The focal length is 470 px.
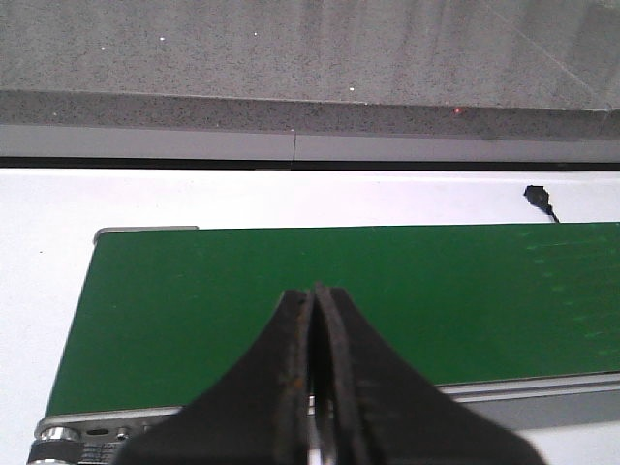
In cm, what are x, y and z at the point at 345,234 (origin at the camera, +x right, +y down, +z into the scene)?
(2.9, 2.0, 40.3)

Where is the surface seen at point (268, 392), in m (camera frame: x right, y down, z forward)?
(-0.006, 0.026, 0.069)

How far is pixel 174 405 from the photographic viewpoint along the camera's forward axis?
27.8cm

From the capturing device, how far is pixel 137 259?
361 mm

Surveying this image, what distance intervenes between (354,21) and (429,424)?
0.765m

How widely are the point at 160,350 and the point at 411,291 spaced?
0.603ft

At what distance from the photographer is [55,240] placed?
461mm

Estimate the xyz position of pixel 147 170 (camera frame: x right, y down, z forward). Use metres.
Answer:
(-0.192, -0.047, 0.560)

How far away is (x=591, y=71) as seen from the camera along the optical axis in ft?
2.201

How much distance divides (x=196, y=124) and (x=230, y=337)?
292 mm

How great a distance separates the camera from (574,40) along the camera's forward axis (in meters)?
0.774

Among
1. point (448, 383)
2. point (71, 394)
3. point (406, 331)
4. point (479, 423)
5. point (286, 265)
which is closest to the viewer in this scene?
point (479, 423)

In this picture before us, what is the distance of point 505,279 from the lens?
380 mm

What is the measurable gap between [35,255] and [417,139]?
0.433 m

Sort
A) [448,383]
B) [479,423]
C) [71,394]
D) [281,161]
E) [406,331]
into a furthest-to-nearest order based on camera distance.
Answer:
[281,161]
[406,331]
[448,383]
[71,394]
[479,423]

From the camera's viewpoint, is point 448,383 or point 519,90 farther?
point 519,90

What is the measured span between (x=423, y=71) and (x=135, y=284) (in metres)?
0.456

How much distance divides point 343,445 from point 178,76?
0.534 meters

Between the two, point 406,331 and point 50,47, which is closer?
point 406,331

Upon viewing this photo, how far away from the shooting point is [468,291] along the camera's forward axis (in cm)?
36.7

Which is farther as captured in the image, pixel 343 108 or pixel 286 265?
pixel 343 108

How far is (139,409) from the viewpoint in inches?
10.79

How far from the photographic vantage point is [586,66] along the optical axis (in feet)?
2.240
